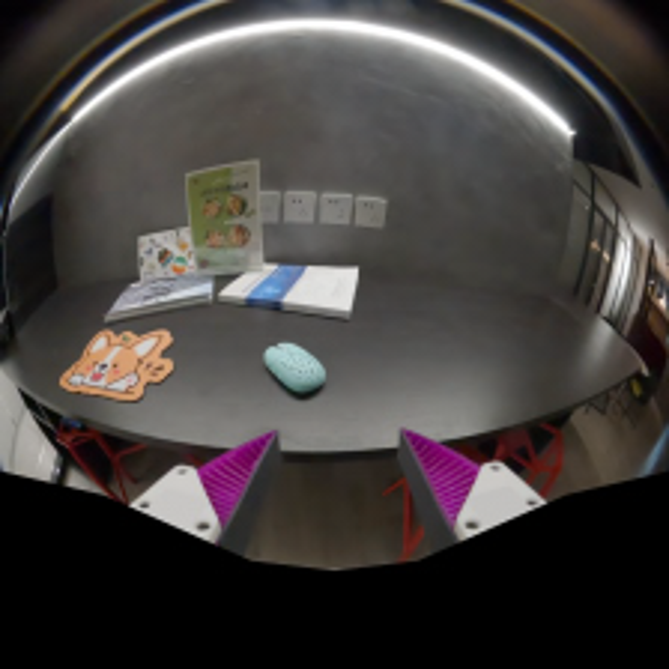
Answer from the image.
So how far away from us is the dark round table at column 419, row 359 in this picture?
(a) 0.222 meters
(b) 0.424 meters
(b) 0.424 meters

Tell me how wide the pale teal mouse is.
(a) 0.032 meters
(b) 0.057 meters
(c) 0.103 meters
(b) 0.057 meters

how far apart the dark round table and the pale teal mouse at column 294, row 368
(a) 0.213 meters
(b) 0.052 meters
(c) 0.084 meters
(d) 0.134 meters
(a) 0.213 meters

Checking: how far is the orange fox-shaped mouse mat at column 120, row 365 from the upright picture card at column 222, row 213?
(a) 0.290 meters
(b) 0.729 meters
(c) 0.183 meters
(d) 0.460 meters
(d) 0.460 meters

